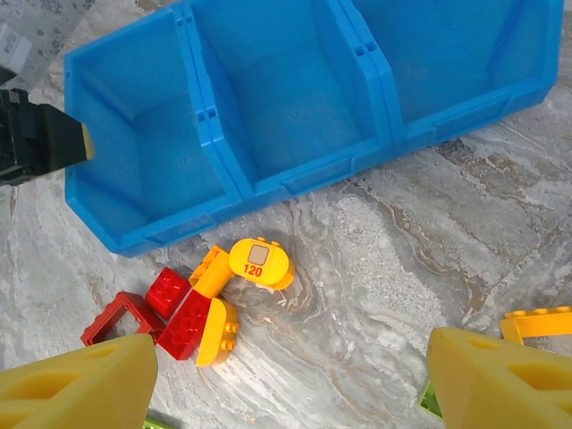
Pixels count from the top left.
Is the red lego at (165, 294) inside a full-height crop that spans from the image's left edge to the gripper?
yes

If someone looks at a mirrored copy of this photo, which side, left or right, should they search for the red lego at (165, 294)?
right

